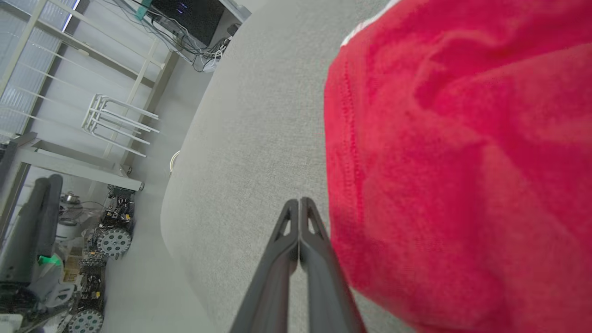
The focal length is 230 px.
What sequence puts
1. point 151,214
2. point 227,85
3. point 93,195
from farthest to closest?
point 93,195, point 151,214, point 227,85

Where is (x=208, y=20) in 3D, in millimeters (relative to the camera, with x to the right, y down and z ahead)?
(-604, -1129, 1564)

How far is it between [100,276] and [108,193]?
0.656 m

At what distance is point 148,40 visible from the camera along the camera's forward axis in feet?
6.893

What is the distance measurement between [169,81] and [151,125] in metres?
0.542

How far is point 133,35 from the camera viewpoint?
2.035 metres

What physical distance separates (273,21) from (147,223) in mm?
1610

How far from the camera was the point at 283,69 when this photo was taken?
248mm

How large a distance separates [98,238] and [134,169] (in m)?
0.832

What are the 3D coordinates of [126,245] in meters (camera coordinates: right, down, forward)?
(-1.175, 0.440, 1.557)

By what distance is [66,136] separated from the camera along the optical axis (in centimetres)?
198.1

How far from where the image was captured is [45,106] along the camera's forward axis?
1856mm

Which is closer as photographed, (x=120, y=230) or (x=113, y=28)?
(x=120, y=230)

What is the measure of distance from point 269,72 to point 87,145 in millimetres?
2652

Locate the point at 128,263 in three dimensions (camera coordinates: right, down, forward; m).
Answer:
(-1.122, 0.546, 1.500)

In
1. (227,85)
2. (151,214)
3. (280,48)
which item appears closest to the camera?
(280,48)

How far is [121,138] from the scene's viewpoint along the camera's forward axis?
6.320ft

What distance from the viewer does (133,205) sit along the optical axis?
1.785 metres

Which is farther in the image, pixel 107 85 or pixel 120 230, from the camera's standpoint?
pixel 107 85

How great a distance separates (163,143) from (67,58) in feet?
3.798

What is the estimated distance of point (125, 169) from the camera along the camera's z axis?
2.073 m

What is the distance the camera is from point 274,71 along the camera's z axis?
10.24 inches

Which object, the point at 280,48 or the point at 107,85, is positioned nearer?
the point at 280,48
